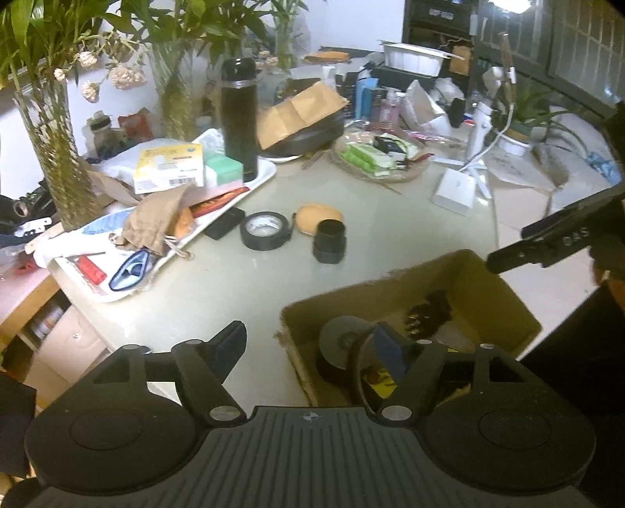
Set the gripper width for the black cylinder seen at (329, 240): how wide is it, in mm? About 44 millimeters across.
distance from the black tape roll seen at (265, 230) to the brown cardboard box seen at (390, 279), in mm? I'd say 230 millimeters.
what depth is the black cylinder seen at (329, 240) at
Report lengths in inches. I'd say 14.5 inches.
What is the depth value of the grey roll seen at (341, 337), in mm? Estimated at 259 millimeters.
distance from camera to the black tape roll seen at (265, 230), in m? 0.445 meters or so.
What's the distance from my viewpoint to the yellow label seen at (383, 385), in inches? I'd say 9.2 inches.
